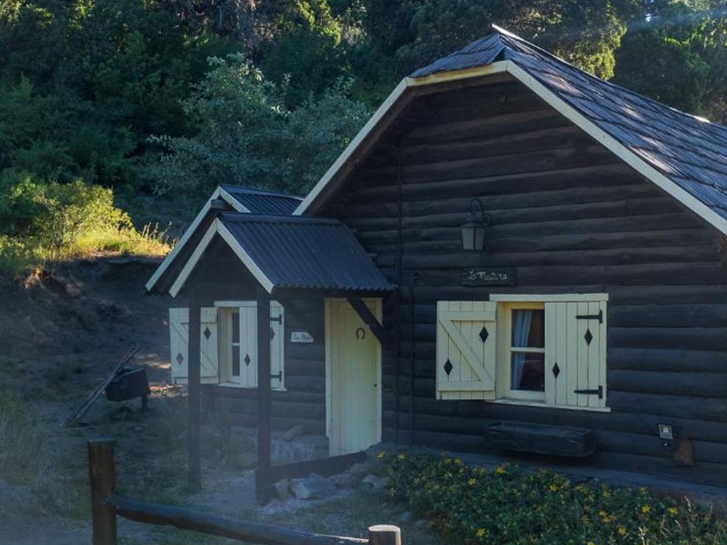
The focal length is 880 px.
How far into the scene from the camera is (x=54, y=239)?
73.6ft

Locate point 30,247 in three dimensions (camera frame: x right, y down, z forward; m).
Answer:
(-7.53, -0.54, 21.35)

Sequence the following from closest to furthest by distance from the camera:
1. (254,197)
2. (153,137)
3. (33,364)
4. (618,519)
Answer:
(618,519) < (254,197) < (33,364) < (153,137)

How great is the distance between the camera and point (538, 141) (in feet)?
36.0

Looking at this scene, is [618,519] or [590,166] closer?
[618,519]

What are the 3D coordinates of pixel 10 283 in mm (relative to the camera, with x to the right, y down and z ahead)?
(-7584, 270, 20316)

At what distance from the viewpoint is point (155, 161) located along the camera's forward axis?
2820 cm

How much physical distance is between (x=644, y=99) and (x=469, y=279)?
187 inches

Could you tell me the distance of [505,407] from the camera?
11168mm

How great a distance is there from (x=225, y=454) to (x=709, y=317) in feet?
25.7

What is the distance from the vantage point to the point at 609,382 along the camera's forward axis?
10239 mm

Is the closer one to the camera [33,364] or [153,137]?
[33,364]

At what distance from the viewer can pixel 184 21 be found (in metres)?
35.6

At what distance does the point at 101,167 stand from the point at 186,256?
1462cm

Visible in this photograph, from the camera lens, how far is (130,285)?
23284mm

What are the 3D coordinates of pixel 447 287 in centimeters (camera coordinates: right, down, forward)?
(116, 21, 1191)

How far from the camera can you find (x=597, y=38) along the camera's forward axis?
90.5ft

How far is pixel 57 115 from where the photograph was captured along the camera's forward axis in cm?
2866

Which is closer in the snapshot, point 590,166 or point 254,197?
point 590,166

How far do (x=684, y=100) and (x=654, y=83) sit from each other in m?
1.21

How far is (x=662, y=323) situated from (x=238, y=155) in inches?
639

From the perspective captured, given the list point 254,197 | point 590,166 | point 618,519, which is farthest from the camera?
point 254,197

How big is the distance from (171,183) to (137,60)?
922 cm
